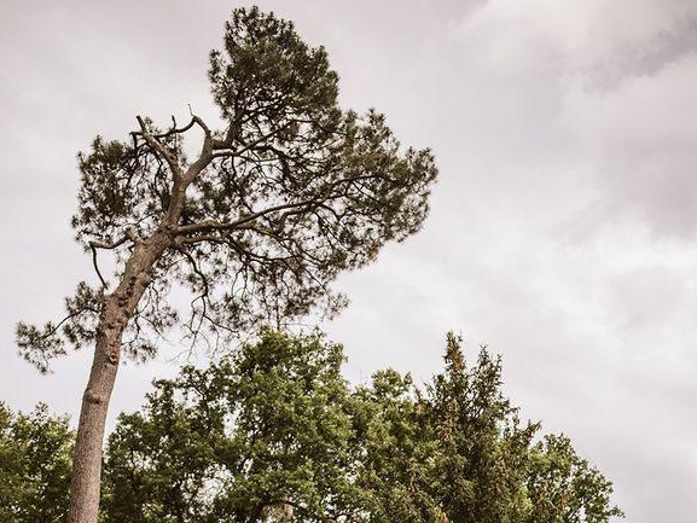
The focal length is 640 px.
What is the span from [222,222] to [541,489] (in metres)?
7.76

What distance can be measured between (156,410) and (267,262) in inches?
257

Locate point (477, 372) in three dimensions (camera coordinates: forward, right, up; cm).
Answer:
(1194, 241, -208)

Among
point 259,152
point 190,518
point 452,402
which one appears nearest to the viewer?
point 452,402

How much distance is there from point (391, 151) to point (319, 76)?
2.09 meters

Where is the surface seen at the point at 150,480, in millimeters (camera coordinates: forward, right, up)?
(15938, -5010, -5526)

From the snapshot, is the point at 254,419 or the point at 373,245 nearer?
the point at 373,245

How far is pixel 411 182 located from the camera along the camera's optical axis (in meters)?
13.5

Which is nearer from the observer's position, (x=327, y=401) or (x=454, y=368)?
(x=454, y=368)

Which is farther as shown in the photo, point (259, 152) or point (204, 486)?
point (204, 486)

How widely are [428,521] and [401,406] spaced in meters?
9.01

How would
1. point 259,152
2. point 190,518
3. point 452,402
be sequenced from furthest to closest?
1. point 190,518
2. point 259,152
3. point 452,402

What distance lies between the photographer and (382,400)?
1981cm

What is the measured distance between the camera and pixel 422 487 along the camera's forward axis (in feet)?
38.2

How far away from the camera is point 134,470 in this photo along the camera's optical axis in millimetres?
16782

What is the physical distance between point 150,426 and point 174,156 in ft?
25.2

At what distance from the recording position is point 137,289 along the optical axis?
10.8 meters

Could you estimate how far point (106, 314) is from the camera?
1033 cm

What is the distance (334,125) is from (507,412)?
6594 millimetres

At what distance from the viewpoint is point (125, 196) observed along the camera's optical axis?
43.5 ft

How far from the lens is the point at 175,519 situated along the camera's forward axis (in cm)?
1563

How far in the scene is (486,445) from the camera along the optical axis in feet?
36.3

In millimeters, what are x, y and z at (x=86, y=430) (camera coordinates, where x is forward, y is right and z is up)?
(9273, -3859, -2488)
